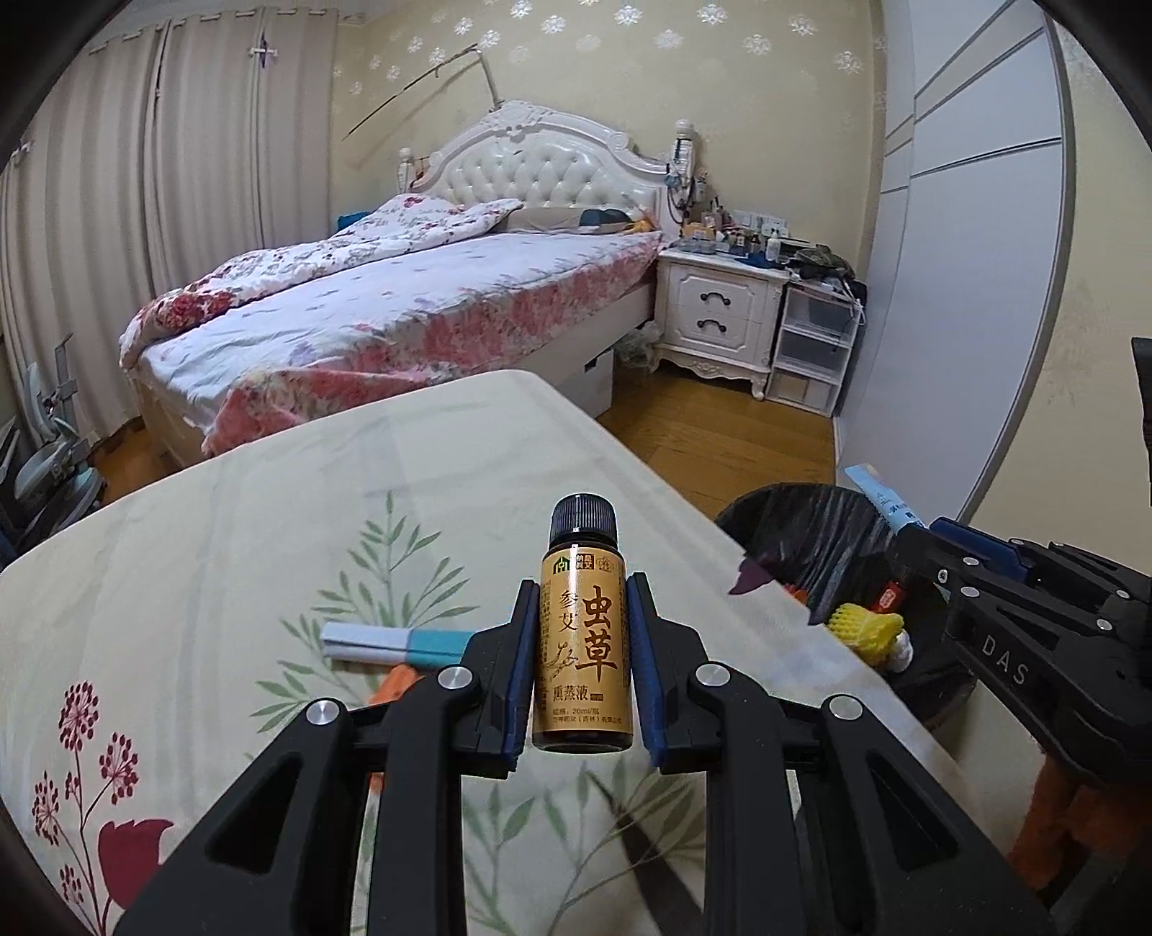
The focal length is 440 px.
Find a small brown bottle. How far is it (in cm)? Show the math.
Location: (582, 634)
Endpoints: (538, 623), (626, 623)
Size in the image = 626 - 538 = 88 px
Actual size ≈ 2.1 cm
Depth = focal length · actual size / size in the image = 440 · 2.1 / 88 = 10.5 cm
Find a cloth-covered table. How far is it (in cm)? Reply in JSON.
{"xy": [217, 519], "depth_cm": 24.6}
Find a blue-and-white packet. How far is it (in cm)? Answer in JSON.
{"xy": [393, 643], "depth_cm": 17.8}
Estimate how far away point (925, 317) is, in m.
0.696
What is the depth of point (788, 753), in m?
0.060
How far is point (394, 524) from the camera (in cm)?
25.3
